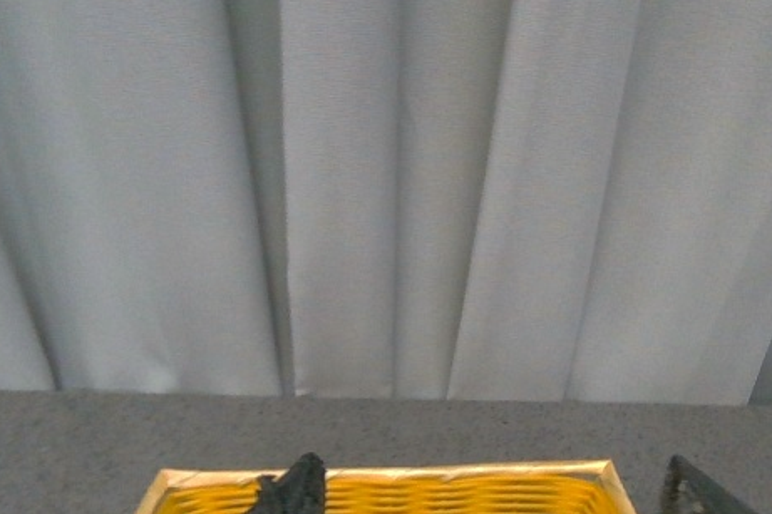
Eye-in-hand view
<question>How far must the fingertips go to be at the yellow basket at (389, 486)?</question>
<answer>Around 304mm to the yellow basket at (389, 486).</answer>
